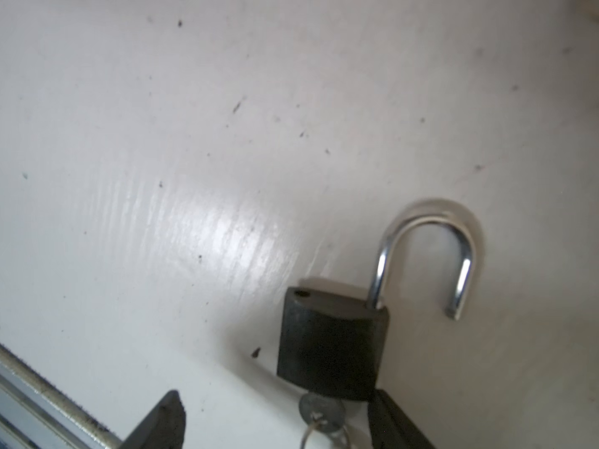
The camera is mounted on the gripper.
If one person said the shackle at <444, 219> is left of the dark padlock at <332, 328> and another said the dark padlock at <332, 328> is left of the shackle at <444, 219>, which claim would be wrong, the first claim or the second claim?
the first claim

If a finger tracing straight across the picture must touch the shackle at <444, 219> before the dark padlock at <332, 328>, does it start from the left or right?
right

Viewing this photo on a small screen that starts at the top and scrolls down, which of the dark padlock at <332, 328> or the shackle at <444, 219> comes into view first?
the shackle

